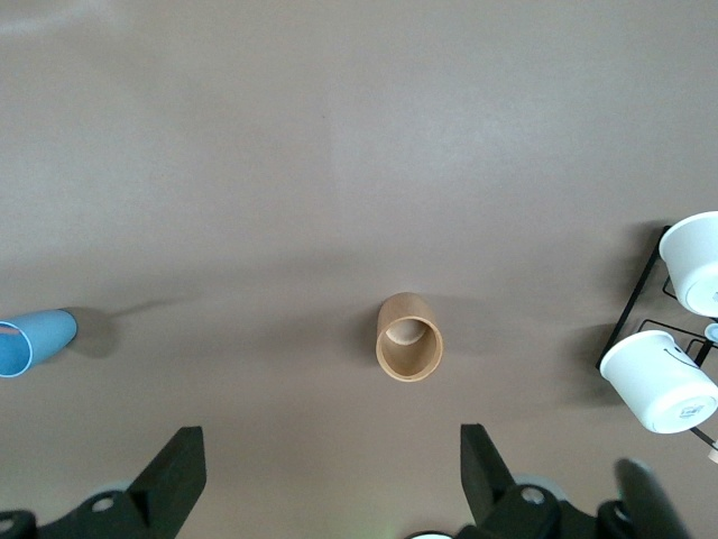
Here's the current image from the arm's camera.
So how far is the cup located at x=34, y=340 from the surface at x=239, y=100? 42.3 centimeters
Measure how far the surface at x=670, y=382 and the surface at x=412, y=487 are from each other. 40.7 centimeters
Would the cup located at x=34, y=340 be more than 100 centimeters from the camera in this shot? No
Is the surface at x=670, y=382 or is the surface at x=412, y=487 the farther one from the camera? The surface at x=412, y=487
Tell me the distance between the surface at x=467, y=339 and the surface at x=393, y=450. 21.4 centimeters
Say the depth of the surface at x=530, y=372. 64.5 centimeters
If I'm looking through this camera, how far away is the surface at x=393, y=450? 68.2 centimeters
